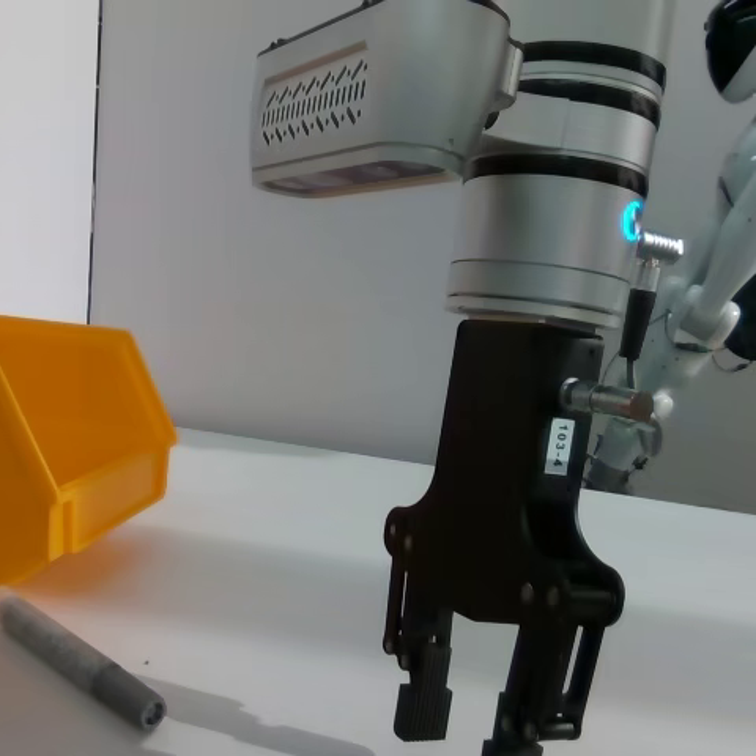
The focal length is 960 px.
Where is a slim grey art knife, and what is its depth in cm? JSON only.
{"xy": [77, 660], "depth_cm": 39.0}
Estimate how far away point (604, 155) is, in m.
0.28
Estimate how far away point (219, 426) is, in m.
0.87
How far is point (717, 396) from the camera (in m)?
2.08
